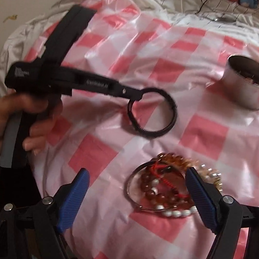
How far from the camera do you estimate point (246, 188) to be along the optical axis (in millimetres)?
120

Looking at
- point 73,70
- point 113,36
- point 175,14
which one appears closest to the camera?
point 73,70

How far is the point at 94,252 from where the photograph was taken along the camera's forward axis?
122 mm

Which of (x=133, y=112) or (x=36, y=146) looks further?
(x=133, y=112)

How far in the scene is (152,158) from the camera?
0.178 meters

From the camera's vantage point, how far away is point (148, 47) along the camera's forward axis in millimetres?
315

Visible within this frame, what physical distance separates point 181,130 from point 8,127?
0.730 feet

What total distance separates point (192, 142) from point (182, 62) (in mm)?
179

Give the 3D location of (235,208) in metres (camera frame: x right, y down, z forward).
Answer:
(0.057, 0.044, 0.058)

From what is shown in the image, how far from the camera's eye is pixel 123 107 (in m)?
0.243

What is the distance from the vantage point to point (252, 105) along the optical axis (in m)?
0.177

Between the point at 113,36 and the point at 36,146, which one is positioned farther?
the point at 113,36

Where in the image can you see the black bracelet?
[151, 114]

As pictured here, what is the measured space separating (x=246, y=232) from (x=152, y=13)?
65.4 centimetres

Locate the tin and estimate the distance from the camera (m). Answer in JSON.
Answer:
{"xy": [249, 83], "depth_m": 0.156}

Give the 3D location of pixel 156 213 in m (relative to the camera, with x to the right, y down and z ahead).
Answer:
(0.028, 0.089, 0.137)

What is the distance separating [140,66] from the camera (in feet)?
0.969

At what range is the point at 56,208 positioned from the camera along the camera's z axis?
6.9 cm

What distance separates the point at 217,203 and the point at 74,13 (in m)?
0.205
